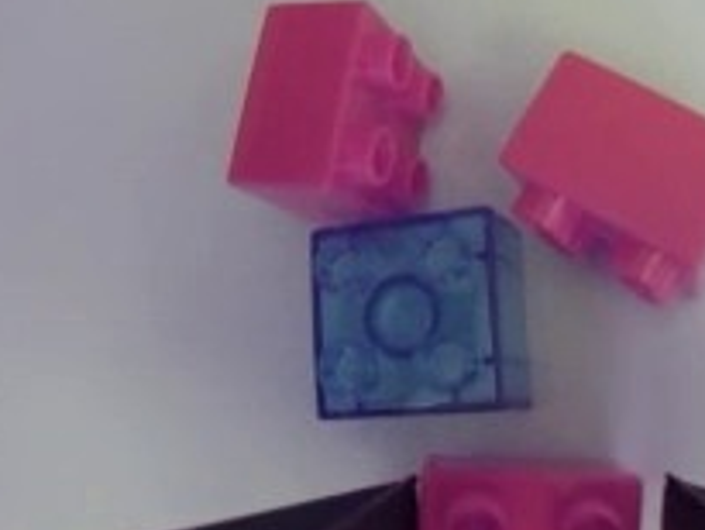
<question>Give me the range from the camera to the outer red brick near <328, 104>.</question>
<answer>11.8 centimetres</answer>
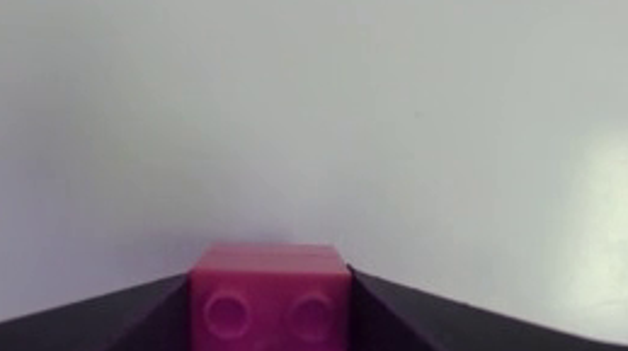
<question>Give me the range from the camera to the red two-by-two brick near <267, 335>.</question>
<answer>10.8 centimetres</answer>
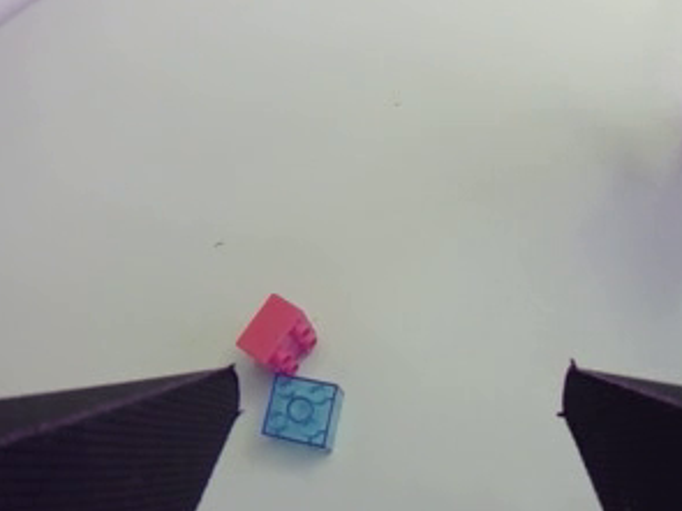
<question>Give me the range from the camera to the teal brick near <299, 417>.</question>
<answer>23.5 centimetres</answer>
